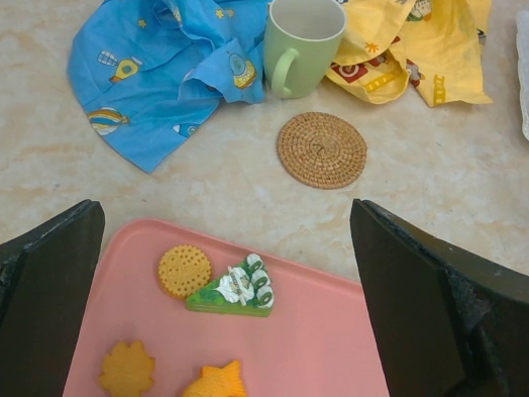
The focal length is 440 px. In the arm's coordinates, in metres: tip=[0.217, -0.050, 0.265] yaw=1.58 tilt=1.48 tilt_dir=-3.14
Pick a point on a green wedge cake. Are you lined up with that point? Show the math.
Green wedge cake: at (237, 295)
Going straight down, the gripper lands at: (207, 355)
Gap right in the picture ~ 0.022 m
Gap up in the picture ~ 0.038 m
Picture right, in the arm's axes = (cos(yaw), sin(yaw)) = (cos(1.58), sin(1.58)) = (-0.009, 1.000)
Picture up, in the arm's axes = (-sin(yaw), cos(yaw)) = (-1.000, -0.009)
Move = gap right * picture right + gap up * picture up = 0.022 * (-0.009, 1.000) + 0.038 * (-1.000, -0.009) = (-0.038, 0.022) m
Target = tip + move = (0.217, -0.050) + (-0.038, 0.022) = (0.179, -0.028) m
Length of the move = sqrt((-0.038)**2 + 0.022**2) = 0.044 m
Lined up (within 0.02 m)? 0.044 >= 0.02, so no
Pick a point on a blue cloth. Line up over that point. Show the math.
Blue cloth: at (166, 58)
Going straight down, the gripper lands at: (207, 355)
Gap right in the picture ~ -0.057 m
Gap up in the picture ~ 0.323 m
Picture right, in the arm's axes = (cos(yaw), sin(yaw)) = (cos(1.58), sin(1.58)) = (-0.009, 1.000)
Picture up, in the arm's axes = (-sin(yaw), cos(yaw)) = (-1.000, -0.009)
Move = gap right * picture right + gap up * picture up = -0.057 * (-0.009, 1.000) + 0.323 * (-1.000, -0.009) = (-0.322, -0.060) m
Target = tip + move = (0.217, -0.050) + (-0.322, -0.060) = (-0.105, -0.110) m
Length of the move = sqrt((-0.322)**2 + (-0.060)**2) = 0.328 m
Lined up before the move (within 0.02 m)? 0.328 >= 0.02, so no
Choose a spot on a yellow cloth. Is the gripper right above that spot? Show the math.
Yellow cloth: at (398, 23)
Going straight down, the gripper lands at: (207, 355)
Gap right in the picture ~ 0.212 m
Gap up in the picture ~ 0.344 m
Picture right, in the arm's axes = (cos(yaw), sin(yaw)) = (cos(1.58), sin(1.58)) = (-0.009, 1.000)
Picture up, in the arm's axes = (-sin(yaw), cos(yaw)) = (-1.000, -0.009)
Move = gap right * picture right + gap up * picture up = 0.212 * (-0.009, 1.000) + 0.344 * (-1.000, -0.009) = (-0.346, 0.209) m
Target = tip + move = (0.217, -0.050) + (-0.346, 0.209) = (-0.129, 0.159) m
Length of the move = sqrt((-0.346)**2 + 0.209**2) = 0.404 m
Lined up (within 0.02 m)? 0.404 >= 0.02, so no
